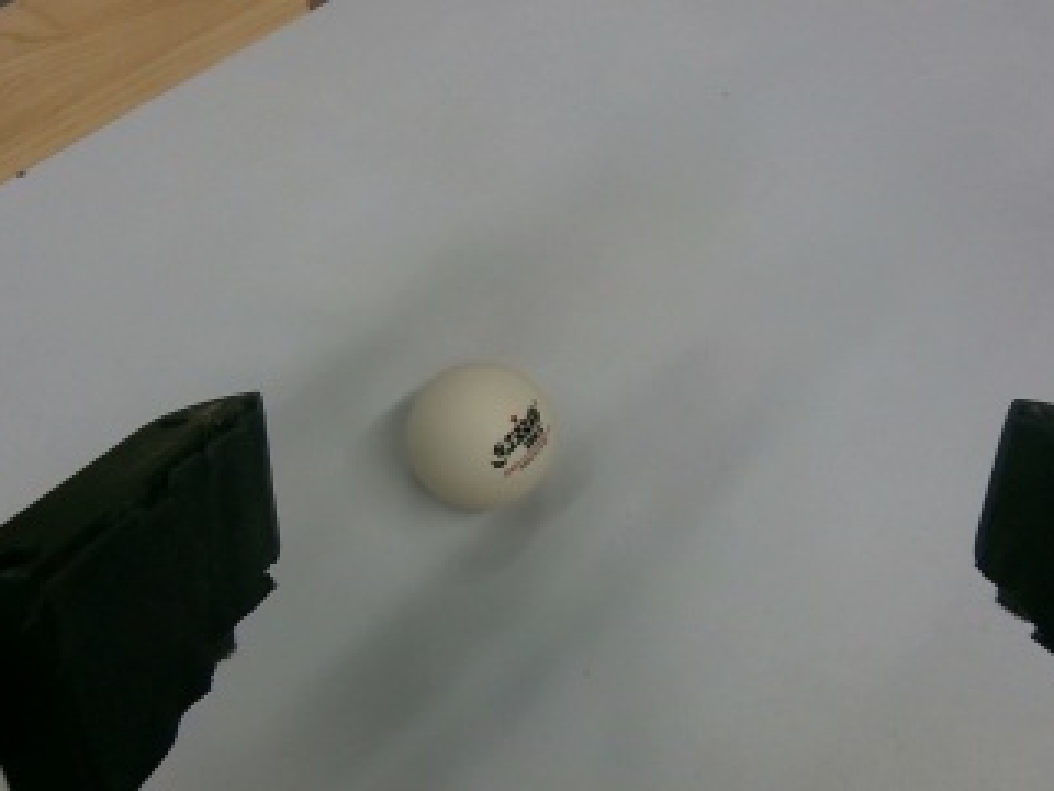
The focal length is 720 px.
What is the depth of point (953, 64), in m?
0.29
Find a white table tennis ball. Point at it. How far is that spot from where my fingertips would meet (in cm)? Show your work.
Where the fingertips would meet: at (621, 443), depth ≈ 11.4 cm
White table tennis ball: at (479, 443), depth ≈ 17.8 cm
Forward = object depth - fingertip depth = 17.8 - 11.4 = 6.4 cm
Right of the fingertips ≈ -3.0 cm
Down from the fingertips ≈ 0.4 cm
Total distance = sqrt(forward^2 + right^2 + down^2) = sqrt(6.4^2 + (-3.0)^2 + 0.4^2) = 7.1 cm
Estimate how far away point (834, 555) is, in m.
0.21
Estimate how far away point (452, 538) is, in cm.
20.5
